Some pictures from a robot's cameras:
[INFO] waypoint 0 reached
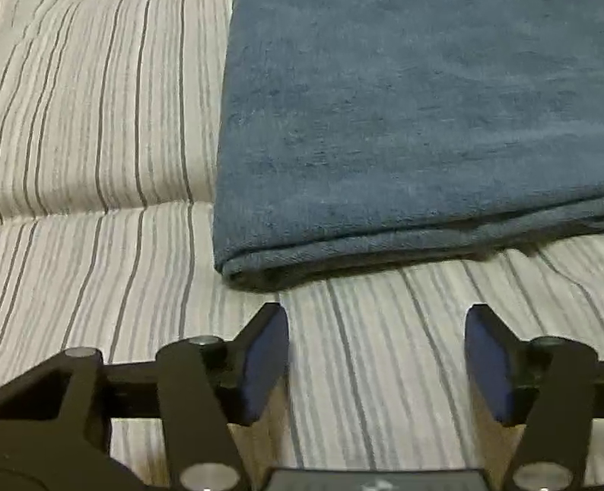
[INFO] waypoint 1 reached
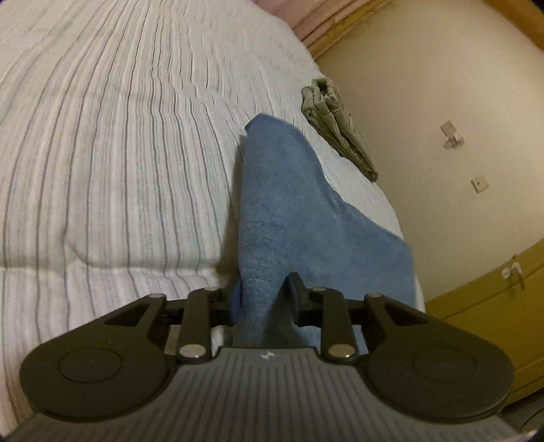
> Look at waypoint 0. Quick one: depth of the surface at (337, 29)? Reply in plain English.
0.277 m from the camera.
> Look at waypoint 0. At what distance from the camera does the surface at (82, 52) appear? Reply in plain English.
0.296 m.
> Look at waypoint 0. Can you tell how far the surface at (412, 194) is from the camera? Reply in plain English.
Depth: 0.209 m.
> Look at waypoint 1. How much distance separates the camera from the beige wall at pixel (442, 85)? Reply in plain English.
Its depth is about 1.355 m.
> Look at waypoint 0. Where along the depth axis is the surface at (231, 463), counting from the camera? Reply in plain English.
About 0.070 m.
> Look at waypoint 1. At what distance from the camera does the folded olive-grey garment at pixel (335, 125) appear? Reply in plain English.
Maybe 0.569 m.
